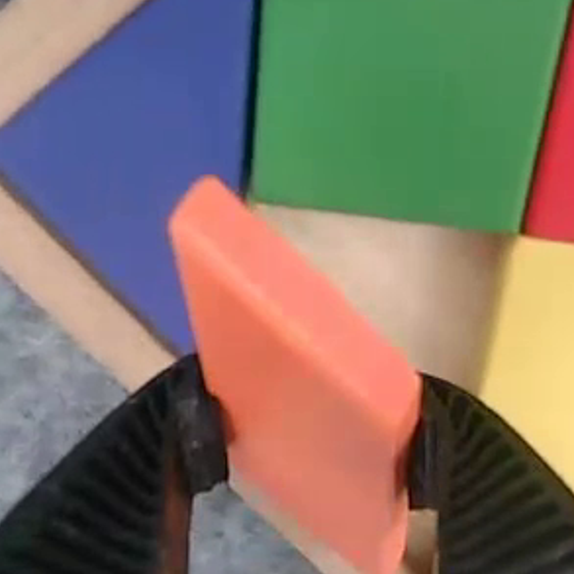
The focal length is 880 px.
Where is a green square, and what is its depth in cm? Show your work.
Pixel: (408, 47)
Endpoints: (258, 58), (550, 96)
Size in pixels = √((550 − 258)² + (96 − 58)²) = 294 px
Physical size ≈ 3.6 cm
Distance from the camera = focal length × physical size ÷ size in pixels = 880 × 3.6 ÷ 294 = 10.8 cm
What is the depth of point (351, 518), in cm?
12.1
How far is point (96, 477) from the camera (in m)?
0.097
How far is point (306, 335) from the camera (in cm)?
9.0
